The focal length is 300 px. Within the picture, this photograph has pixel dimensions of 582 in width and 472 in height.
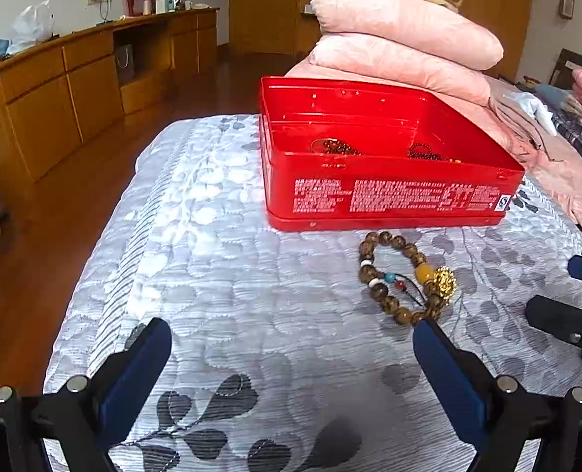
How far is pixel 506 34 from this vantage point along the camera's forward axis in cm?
211.8

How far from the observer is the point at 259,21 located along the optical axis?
3.146 m

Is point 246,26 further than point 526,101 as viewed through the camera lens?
Yes

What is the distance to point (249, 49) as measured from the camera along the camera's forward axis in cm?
344.1

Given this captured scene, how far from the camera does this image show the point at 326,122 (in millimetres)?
399

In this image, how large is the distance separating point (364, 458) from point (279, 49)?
4072 millimetres

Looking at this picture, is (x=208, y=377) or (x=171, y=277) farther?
(x=171, y=277)

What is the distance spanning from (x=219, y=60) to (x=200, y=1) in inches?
30.55

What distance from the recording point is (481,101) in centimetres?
80.9

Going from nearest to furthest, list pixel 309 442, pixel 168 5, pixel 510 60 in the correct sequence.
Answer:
pixel 309 442 → pixel 168 5 → pixel 510 60

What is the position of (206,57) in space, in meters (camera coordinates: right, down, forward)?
(-0.746, -1.584, 2.278)

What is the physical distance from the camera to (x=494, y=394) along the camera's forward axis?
0.060 meters

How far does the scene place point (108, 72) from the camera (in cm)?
125.7

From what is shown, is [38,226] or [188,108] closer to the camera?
[38,226]

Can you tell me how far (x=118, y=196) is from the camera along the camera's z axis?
3.357ft

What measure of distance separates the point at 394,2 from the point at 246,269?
0.944m

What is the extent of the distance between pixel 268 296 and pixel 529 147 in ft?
3.013

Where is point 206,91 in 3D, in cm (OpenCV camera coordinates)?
(-60.3, -103.4, 194.1)

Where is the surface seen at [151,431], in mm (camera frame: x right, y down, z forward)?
(-72, 100, 119)

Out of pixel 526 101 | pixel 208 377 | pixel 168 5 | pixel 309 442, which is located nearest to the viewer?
pixel 309 442

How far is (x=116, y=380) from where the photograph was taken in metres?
0.067

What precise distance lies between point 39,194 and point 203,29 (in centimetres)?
192.7

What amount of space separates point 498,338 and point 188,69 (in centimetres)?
255.9
